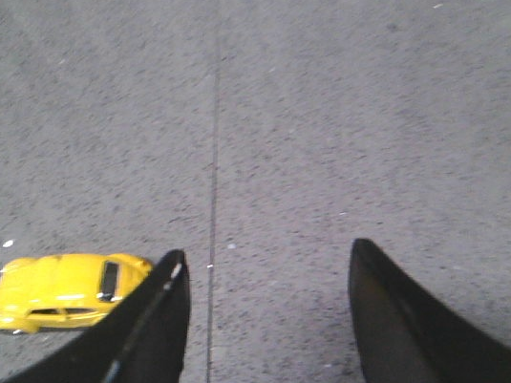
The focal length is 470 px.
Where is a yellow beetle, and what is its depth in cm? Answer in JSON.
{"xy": [58, 290], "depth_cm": 29.3}
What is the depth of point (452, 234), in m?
0.33
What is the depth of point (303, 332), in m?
0.30
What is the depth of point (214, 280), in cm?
32.4
